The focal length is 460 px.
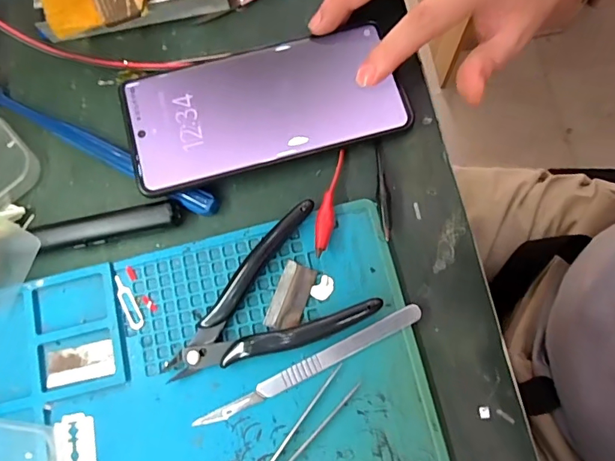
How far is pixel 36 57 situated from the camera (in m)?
0.312

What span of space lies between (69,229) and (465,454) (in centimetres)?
25.1

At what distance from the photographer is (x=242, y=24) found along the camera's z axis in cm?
30.5

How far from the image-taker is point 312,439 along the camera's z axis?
0.806ft

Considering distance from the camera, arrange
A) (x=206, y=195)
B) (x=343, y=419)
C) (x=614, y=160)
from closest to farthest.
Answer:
(x=343, y=419), (x=206, y=195), (x=614, y=160)

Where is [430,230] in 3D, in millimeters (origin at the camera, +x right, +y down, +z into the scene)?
(71, 0, 267)

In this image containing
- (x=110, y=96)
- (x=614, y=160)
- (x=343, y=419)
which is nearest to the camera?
(x=343, y=419)

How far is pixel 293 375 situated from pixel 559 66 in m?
1.112

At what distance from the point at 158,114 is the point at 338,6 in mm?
124

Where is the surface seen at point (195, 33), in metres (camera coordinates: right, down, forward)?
(-0.074, -0.131, 0.307)

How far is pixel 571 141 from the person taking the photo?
105.4 cm

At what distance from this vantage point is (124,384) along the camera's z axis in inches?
10.15

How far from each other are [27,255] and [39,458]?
11.3 cm

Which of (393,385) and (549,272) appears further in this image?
(549,272)

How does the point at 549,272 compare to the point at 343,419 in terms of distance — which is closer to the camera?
the point at 343,419

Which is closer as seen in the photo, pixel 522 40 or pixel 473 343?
pixel 473 343

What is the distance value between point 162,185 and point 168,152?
2.1 centimetres

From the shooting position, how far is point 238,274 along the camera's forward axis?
0.262m

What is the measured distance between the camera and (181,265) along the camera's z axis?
0.273 meters

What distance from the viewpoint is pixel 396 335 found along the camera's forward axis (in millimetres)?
253

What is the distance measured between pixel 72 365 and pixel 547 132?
3.565ft

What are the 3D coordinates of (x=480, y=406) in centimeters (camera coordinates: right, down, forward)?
(9.2, 9.3, 24.5)

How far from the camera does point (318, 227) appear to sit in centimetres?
26.4
